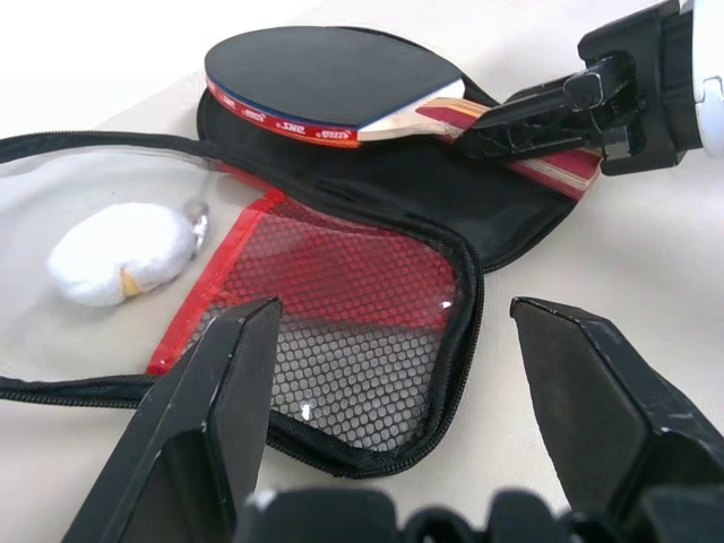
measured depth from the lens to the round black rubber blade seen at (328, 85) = 25.5 centimetres
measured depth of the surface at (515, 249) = 21.1 centimetres
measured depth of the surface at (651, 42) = 16.8 centimetres
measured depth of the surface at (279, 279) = 19.6 centimetres
